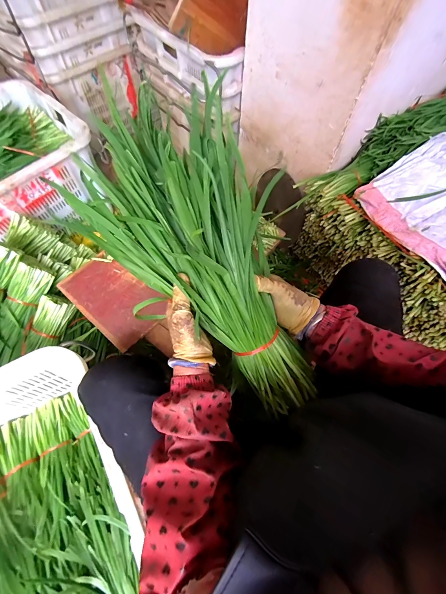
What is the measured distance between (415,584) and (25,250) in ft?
3.218

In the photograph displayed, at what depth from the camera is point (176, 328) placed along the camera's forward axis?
1.140ft

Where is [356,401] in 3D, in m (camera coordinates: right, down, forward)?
(0.142, 0.112, 0.282)

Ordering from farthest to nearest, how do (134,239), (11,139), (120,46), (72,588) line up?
(120,46)
(11,139)
(72,588)
(134,239)

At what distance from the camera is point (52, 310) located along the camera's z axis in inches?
27.80

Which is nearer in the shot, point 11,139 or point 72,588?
point 72,588

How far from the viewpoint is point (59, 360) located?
0.525 meters

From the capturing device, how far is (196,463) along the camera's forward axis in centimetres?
29.3

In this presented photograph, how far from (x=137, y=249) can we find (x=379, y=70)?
0.644m

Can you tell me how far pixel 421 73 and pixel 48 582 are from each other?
1380 millimetres

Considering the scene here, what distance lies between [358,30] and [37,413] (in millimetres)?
1057

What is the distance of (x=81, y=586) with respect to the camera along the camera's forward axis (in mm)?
466

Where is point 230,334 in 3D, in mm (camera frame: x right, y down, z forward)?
(10, 54, 382)

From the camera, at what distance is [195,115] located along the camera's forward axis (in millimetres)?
339

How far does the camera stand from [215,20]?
706 mm

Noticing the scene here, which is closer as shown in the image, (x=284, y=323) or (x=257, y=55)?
(x=284, y=323)

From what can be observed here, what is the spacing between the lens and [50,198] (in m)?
0.815

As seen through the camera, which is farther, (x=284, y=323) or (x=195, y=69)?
(x=195, y=69)

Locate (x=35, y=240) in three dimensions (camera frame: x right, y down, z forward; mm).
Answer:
(-555, -168, 783)

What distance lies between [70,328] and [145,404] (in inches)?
19.91

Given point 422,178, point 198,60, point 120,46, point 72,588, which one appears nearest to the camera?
point 72,588

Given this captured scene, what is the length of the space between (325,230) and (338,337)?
1.521 ft

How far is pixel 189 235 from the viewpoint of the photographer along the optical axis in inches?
13.08
